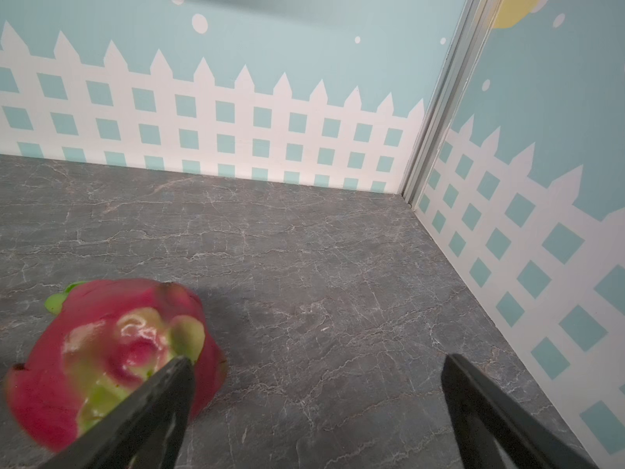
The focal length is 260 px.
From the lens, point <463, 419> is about eight centimetres away.
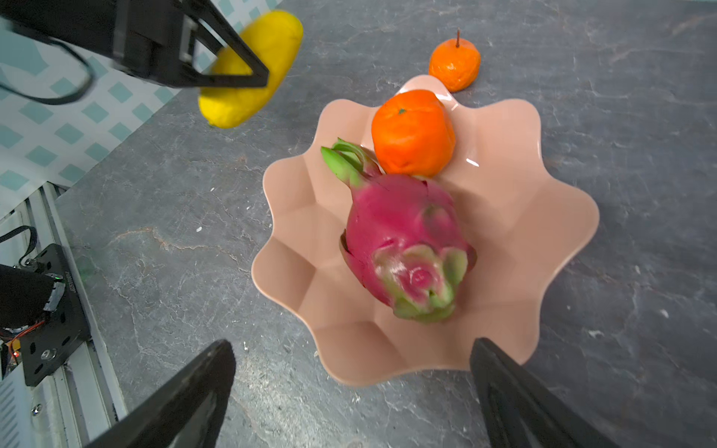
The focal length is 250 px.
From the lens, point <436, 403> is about nineteen centimetres away.
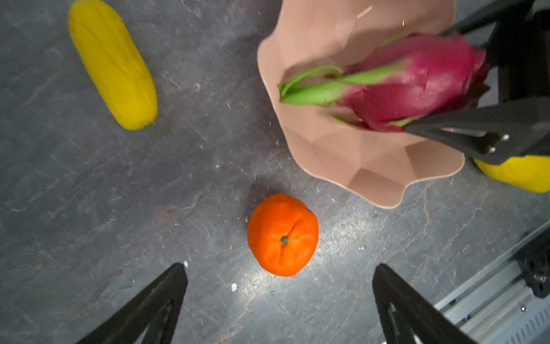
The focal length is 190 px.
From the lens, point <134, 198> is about twenty-one centimetres away.
